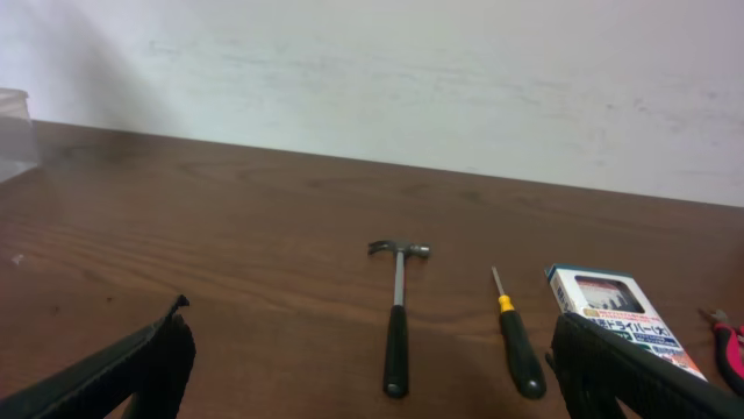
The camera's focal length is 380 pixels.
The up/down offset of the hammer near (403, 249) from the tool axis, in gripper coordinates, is 14.0cm down.
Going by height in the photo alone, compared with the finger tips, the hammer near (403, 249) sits higher.
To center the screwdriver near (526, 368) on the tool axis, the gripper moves 11.7cm right and 15.5cm down.
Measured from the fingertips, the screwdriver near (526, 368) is 23.7cm away.
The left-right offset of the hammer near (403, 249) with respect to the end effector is 3.6cm right.
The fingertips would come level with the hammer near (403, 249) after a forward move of 28.2cm.
